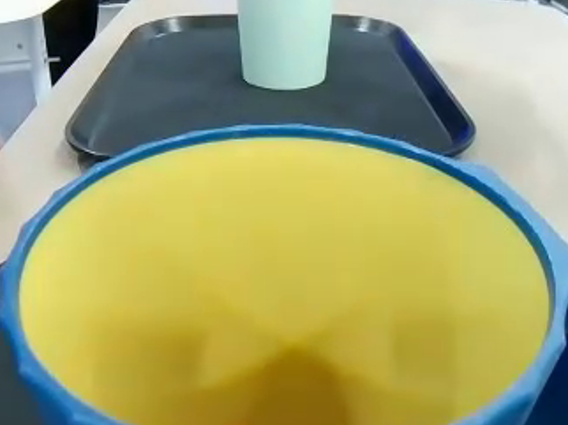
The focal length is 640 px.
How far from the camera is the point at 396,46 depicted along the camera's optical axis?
0.592 metres

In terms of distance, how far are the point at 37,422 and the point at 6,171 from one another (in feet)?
0.703

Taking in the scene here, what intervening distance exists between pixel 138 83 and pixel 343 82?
0.533ft

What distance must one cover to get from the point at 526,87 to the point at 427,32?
0.170 m

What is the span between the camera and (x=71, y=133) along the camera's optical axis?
0.384 meters

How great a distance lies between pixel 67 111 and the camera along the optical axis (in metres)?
0.455

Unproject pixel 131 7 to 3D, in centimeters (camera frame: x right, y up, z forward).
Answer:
(-19.0, 25.9, 76.1)

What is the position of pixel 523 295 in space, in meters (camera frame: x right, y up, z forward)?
(0.036, -0.012, 0.091)

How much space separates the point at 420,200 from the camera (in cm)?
11.3

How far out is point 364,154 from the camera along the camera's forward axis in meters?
0.117

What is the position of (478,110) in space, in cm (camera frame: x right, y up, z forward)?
(14.8, 7.9, 46.7)

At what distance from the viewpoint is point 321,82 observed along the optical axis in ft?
1.638

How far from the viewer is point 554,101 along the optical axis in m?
0.499

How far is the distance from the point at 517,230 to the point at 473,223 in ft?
0.034

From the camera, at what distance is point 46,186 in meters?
0.355

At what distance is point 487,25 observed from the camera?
0.712 meters

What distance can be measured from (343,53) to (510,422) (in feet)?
1.724
